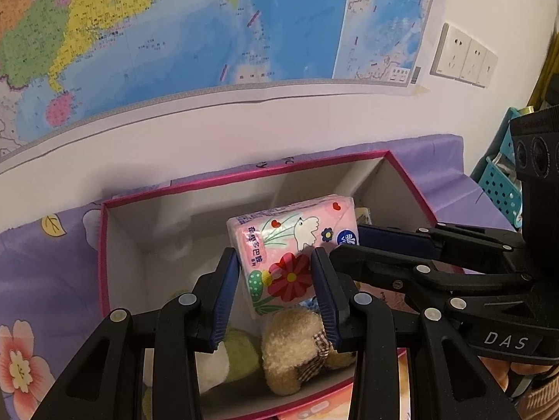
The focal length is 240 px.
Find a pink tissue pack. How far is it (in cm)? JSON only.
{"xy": [291, 250], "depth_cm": 11.8}
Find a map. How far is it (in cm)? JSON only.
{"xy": [198, 17], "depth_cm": 14.0}
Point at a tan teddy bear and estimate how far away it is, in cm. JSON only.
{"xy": [294, 343], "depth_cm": 12.8}
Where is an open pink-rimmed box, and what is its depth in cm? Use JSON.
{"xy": [236, 176], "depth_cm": 18.9}
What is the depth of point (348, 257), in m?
0.114
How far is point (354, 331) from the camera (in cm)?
6.4
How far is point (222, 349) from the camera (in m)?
0.130
